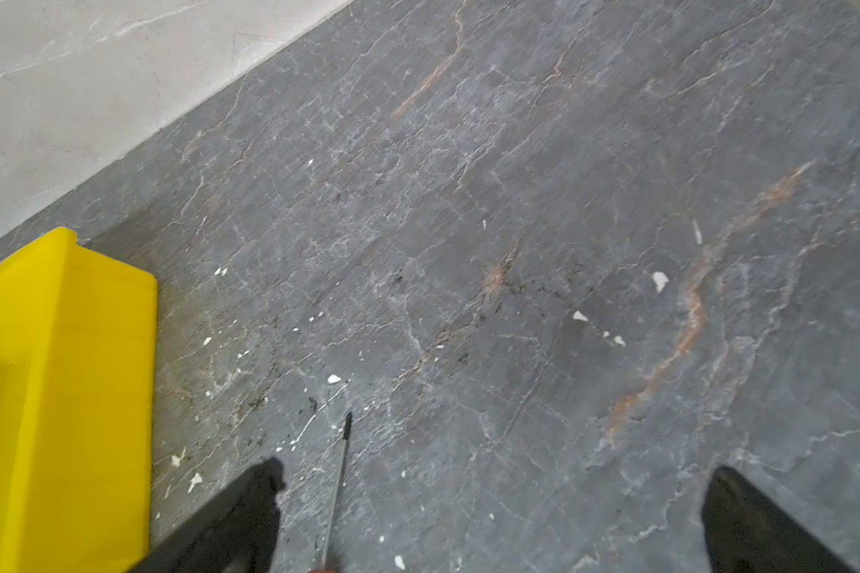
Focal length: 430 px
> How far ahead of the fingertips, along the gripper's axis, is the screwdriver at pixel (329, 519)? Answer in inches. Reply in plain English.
Along the tool axis, the screwdriver at pixel (329, 519) sits beyond the tool tip by 4 inches.
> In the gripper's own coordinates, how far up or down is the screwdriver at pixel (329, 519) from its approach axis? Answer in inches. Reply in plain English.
The up/down offset of the screwdriver at pixel (329, 519) from the tool axis, in the tool frame, is 6 inches down.
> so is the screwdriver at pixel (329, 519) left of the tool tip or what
Yep.
